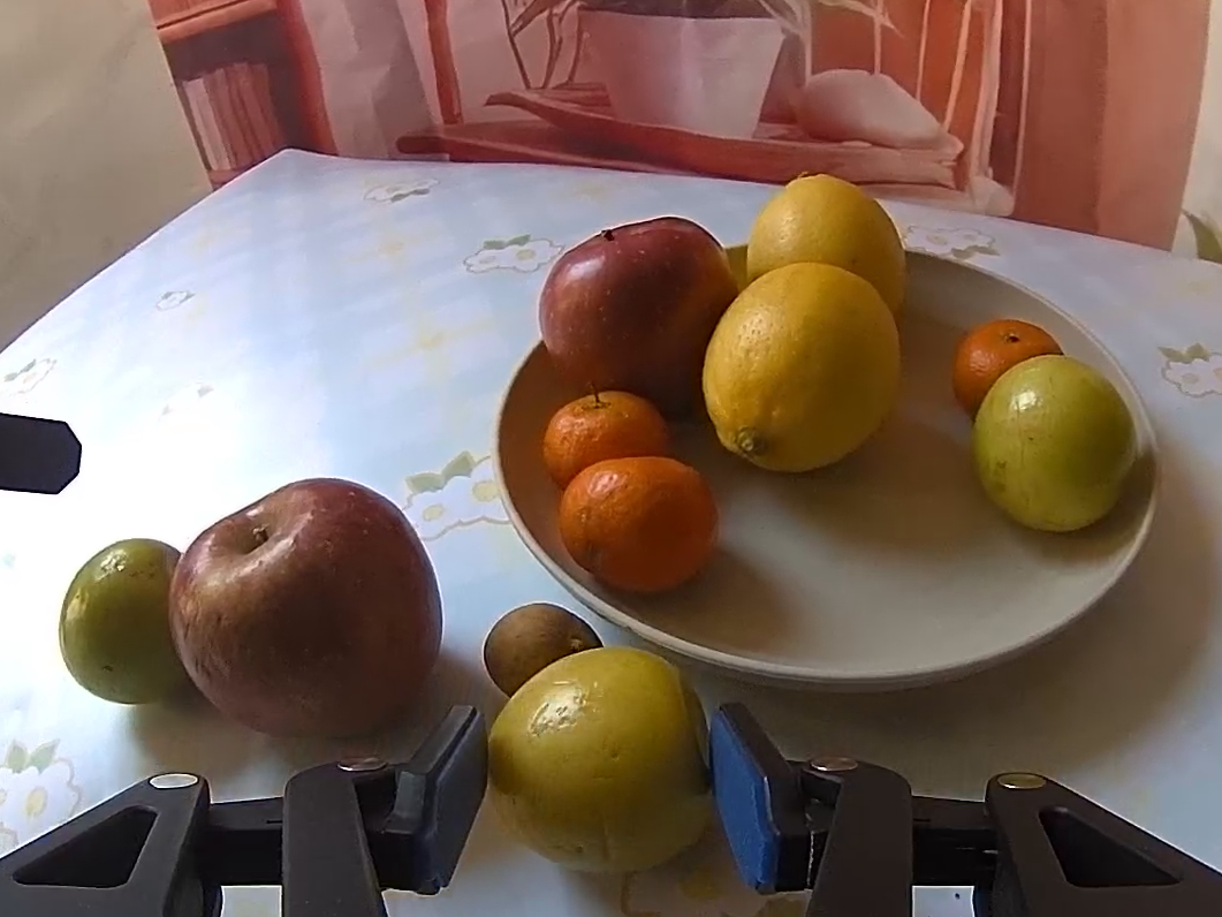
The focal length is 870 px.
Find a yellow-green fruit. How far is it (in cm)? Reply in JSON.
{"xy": [599, 758], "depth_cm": 13.0}
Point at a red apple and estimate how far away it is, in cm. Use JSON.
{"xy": [305, 603], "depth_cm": 17.7}
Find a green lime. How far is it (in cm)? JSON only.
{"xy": [115, 620], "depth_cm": 20.5}
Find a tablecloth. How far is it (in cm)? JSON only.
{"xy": [271, 297], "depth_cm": 39.8}
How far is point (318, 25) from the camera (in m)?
0.578
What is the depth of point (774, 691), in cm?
20.6
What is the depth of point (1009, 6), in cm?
37.2
